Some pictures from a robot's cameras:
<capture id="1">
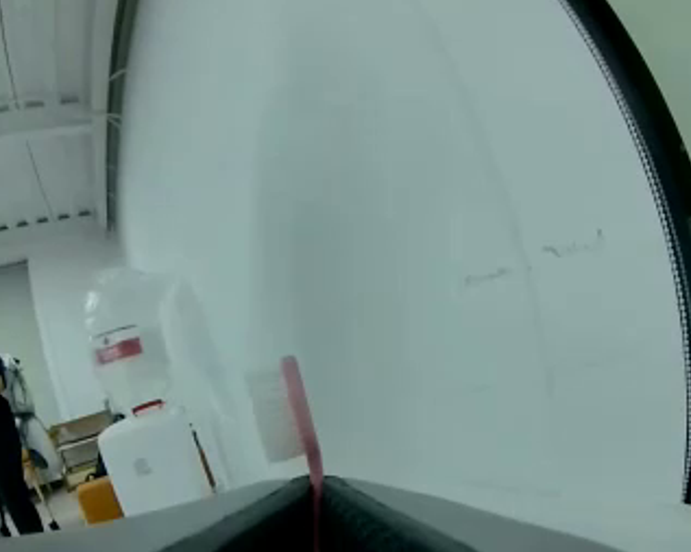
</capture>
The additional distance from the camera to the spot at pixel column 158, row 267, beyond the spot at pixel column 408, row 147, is 1.096 m.
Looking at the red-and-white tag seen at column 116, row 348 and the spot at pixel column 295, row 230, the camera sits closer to the spot at pixel column 295, row 230.
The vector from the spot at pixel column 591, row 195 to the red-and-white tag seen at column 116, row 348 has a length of 1.168 m.
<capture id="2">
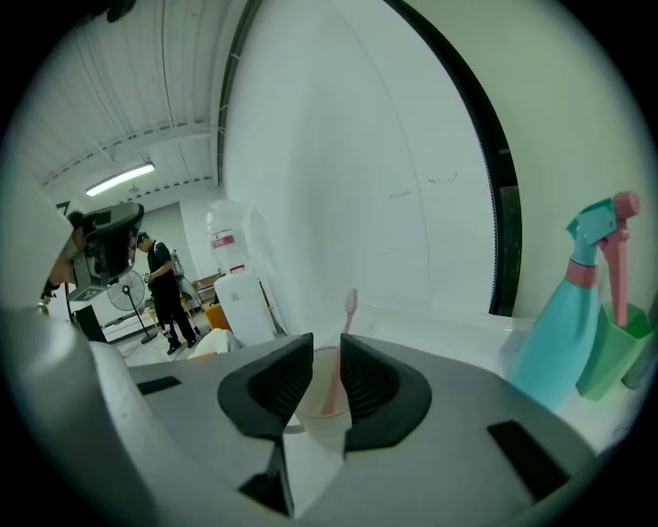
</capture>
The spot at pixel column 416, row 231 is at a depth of 0.223 m.
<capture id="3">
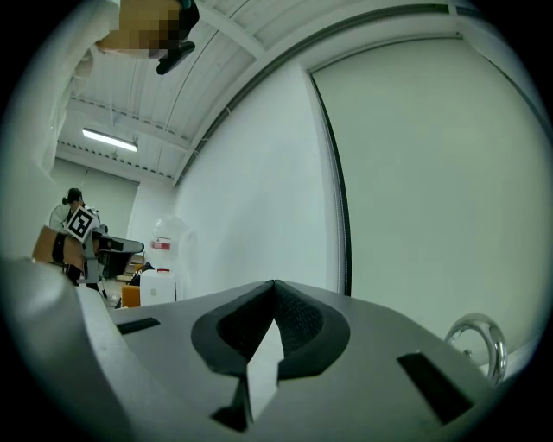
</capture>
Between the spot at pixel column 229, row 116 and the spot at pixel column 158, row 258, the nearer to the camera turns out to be the spot at pixel column 158, row 258.
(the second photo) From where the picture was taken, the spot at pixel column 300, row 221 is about 0.516 m away.
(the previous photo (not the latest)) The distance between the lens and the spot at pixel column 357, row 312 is 0.395 m.
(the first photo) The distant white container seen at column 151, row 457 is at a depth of 0.826 m.
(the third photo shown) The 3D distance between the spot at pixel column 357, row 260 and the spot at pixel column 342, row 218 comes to 0.153 m.
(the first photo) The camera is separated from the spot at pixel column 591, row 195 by 0.192 m.
